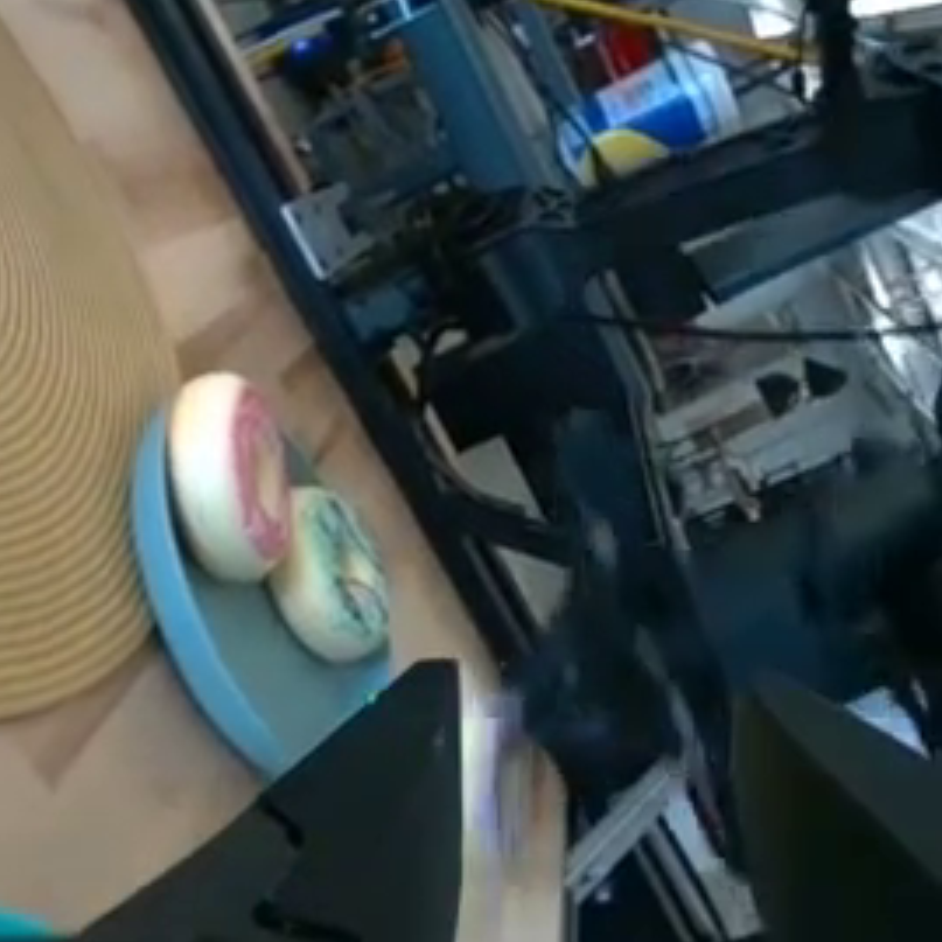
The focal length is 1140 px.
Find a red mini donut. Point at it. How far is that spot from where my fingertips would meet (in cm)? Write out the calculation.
Where the fingertips would meet: at (615, 715), depth ≈ 11.0 cm
Red mini donut: at (225, 435), depth ≈ 39.5 cm
Ahead = object depth - fingertip depth = 39.5 - 11.0 = 28.5 cm
Right of the fingertips ≈ -10.9 cm
Down from the fingertips ≈ -4.7 cm
Distance = √(ahead² + right² + down²) = √(28.5² + (-10.9)² + (-4.7)²) = 30.9 cm
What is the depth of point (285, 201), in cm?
66.1
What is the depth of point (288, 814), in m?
0.07
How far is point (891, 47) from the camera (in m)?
0.62
